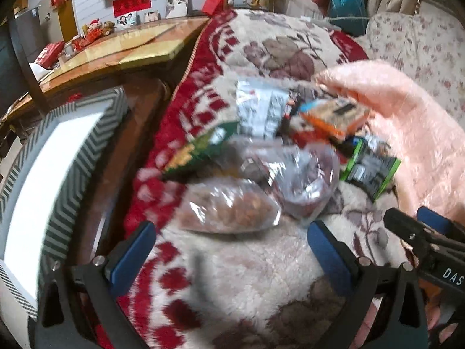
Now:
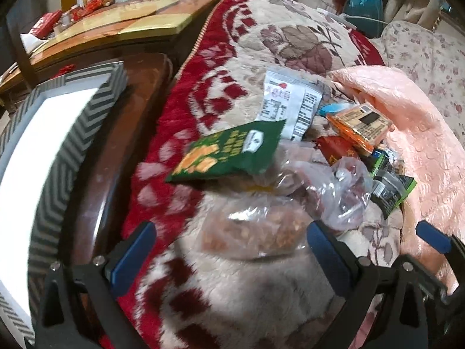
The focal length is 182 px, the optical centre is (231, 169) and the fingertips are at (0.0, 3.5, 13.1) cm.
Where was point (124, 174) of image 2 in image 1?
[127, 179]
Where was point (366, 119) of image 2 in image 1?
[340, 111]
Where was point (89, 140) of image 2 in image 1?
[98, 153]
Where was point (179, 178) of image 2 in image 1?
[168, 174]
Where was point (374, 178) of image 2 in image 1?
[355, 163]
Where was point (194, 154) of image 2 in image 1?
[179, 155]
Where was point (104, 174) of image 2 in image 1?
[110, 178]
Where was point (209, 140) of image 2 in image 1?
[191, 143]
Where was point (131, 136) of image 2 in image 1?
[132, 149]
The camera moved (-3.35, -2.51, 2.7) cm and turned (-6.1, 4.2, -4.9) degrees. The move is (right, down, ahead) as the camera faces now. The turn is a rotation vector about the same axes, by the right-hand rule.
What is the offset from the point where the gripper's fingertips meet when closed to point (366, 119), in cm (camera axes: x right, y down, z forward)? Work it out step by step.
Same point in image 1: (340, 111)
Lens distortion: too large to triangulate
Depth by eye ≈ 17.7 cm
Right of the camera ≈ 17.0 cm
Down from the camera ≈ -6.3 cm
Offset = (right, down, depth) - fingertips = (17.0, -6.3, 17.7) - (0.0, 3.5, 13.1) = (17.0, -9.8, 4.6) cm
Between the fingers? no
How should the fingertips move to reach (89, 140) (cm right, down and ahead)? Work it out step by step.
Same point in image 1: (98, 153)
Lens distortion: too large to triangulate
Depth by eye ≈ 14.0 cm
Right of the camera ≈ -14.3 cm
Down from the camera ≈ -2.9 cm
Offset = (right, down, depth) - fingertips = (-14.3, -2.9, 14.0) - (0.0, 3.5, 13.1) = (-14.3, -6.4, 0.9) cm
Between the fingers? no
